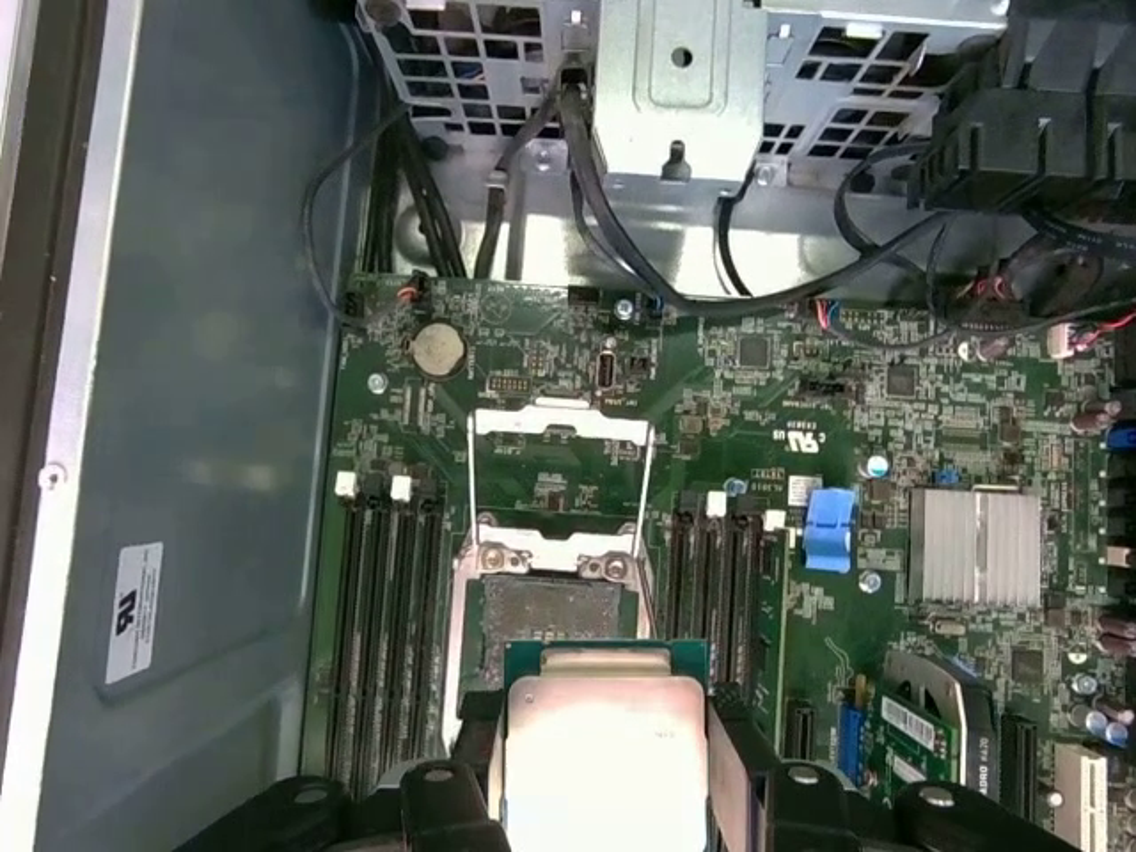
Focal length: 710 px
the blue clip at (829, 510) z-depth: 26.5 centimetres
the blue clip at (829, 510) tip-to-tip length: 3.0 centimetres
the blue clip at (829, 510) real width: 1.7 centimetres
